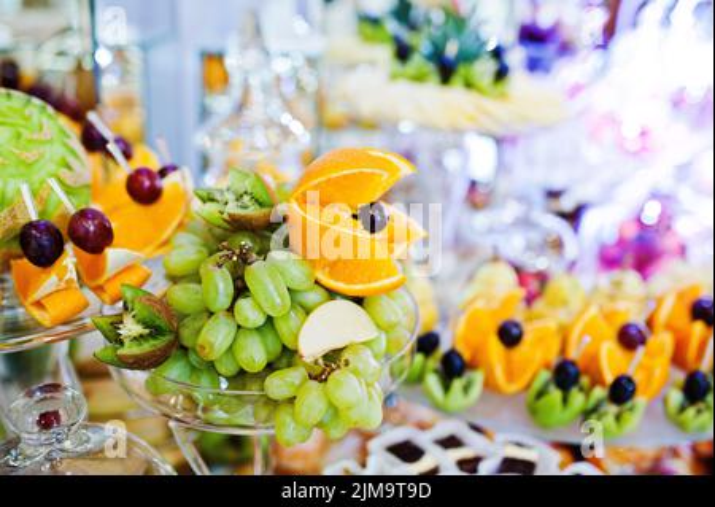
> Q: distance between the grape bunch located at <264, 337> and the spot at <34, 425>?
161 millimetres
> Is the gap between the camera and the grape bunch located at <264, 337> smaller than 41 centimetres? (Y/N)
N
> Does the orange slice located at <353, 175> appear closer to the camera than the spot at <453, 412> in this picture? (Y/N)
Y
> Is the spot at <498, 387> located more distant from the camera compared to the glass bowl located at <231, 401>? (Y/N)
Y
